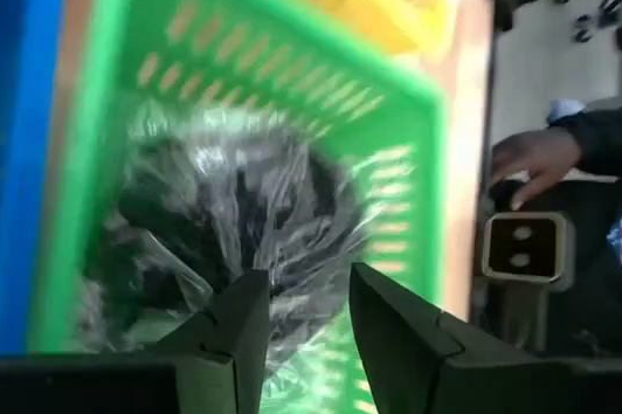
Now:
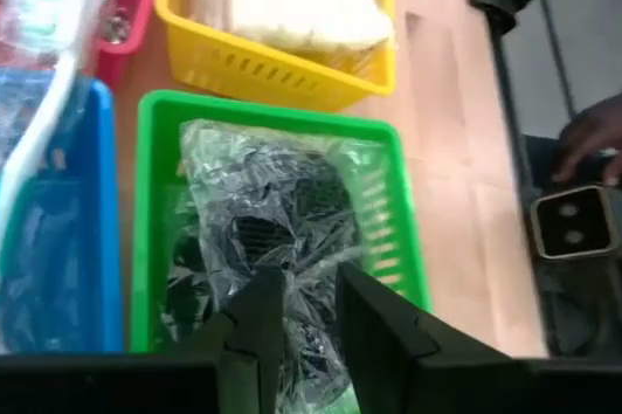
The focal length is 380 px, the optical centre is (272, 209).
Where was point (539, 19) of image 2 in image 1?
hidden
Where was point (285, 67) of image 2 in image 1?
out of view
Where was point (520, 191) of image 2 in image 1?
[478, 201]
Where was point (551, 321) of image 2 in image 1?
hidden
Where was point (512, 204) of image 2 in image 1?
[468, 210]
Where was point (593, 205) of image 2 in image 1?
[547, 234]
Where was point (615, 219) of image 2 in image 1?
[563, 252]
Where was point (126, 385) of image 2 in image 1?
on the gripper
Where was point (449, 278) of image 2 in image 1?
hidden
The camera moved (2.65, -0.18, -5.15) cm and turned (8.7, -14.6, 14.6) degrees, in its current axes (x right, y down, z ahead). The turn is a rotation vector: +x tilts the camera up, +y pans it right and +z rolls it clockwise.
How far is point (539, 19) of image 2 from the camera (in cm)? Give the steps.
Match in image 1: hidden, so can't triangulate
Estimated depth ~ 177.1 cm
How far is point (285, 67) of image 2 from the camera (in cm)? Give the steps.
Match in image 1: out of view, so can't triangulate
Estimated depth ~ 16.6 cm
